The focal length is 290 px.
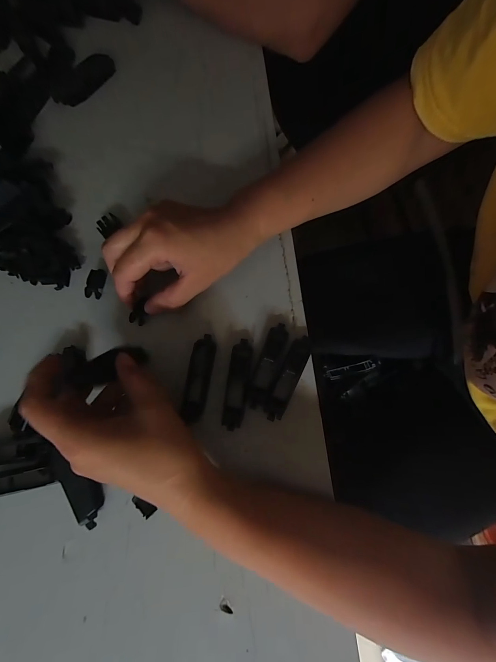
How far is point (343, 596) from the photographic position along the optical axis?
155 millimetres

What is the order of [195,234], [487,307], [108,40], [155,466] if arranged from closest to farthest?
[155,466] → [195,234] → [487,307] → [108,40]

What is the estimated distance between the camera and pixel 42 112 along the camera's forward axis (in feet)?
1.098

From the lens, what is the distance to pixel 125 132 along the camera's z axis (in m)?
0.327

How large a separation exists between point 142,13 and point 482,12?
1.161ft

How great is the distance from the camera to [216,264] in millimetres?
240

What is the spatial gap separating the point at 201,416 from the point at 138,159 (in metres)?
0.271

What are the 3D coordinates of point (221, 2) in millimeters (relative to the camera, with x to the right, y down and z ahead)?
(-30, -337, 338)

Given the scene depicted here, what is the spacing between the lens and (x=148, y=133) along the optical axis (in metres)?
0.324

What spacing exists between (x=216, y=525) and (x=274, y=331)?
154 mm

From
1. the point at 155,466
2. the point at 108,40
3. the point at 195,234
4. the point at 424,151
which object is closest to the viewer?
the point at 155,466

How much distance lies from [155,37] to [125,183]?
18.5 centimetres

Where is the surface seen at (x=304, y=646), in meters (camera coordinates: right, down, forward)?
(0.041, 0.233, 0.195)

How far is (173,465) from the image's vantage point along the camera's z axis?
0.163m

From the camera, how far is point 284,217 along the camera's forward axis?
10.04 inches

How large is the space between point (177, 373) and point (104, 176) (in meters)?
0.225

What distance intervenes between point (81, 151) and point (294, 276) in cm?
26.5

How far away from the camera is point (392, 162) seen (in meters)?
0.277

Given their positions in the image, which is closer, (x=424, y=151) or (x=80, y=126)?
(x=424, y=151)

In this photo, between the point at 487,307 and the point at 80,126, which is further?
the point at 80,126

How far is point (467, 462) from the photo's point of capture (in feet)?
1.204

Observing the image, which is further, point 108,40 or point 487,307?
point 108,40

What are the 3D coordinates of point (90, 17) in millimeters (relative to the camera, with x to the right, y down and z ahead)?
(-191, -371, 380)
